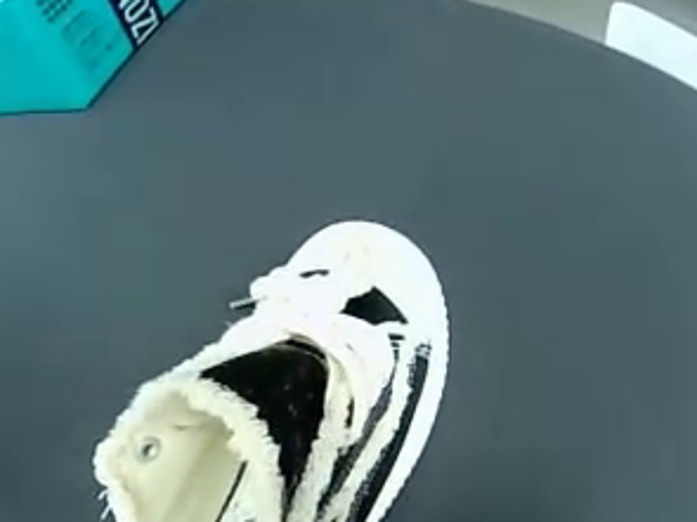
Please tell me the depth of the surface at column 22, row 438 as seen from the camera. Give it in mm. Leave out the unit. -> 249
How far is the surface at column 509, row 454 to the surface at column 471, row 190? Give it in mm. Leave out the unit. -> 169
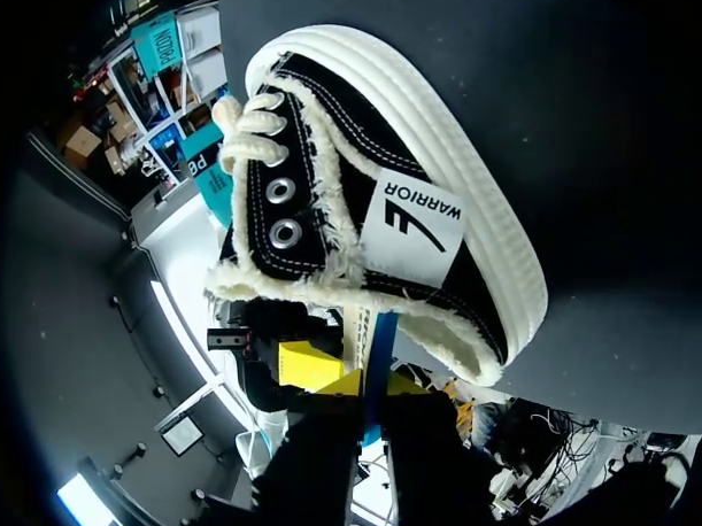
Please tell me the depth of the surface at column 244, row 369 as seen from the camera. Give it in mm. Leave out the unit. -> 193
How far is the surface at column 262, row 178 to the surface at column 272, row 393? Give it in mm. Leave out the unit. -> 194
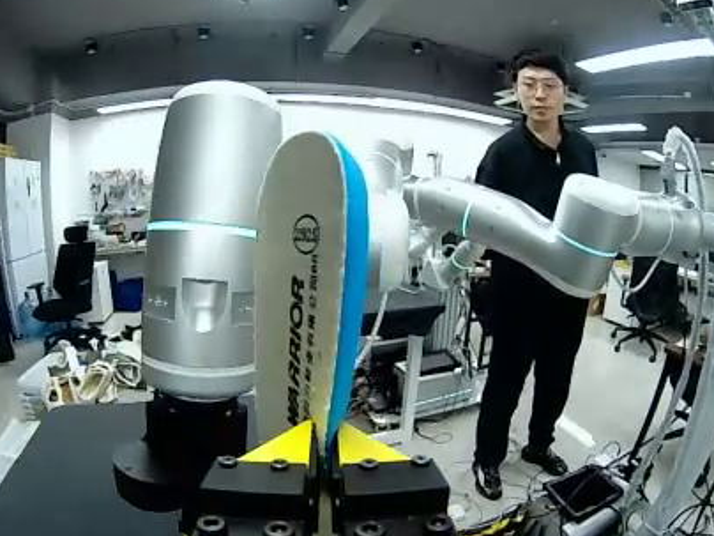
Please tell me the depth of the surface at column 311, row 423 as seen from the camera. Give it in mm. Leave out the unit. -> 107
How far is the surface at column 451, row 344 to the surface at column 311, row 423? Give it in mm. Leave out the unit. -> 2111
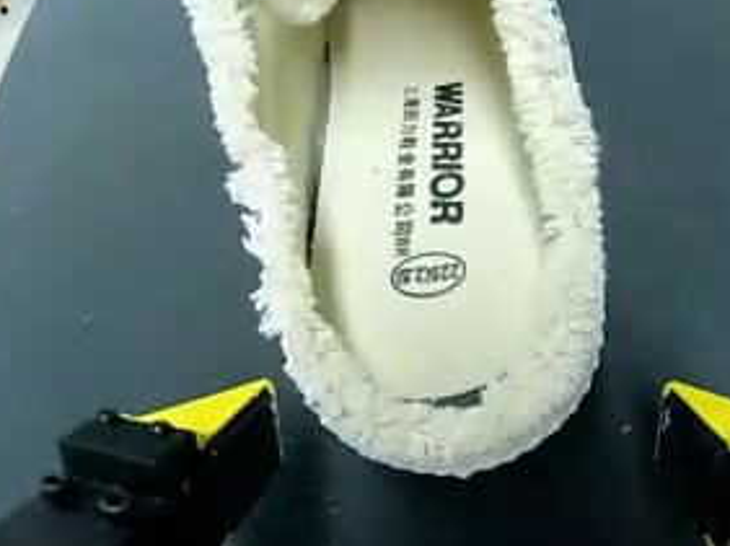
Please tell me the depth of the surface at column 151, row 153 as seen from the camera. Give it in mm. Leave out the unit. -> 198
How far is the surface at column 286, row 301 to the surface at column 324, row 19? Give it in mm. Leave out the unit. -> 89
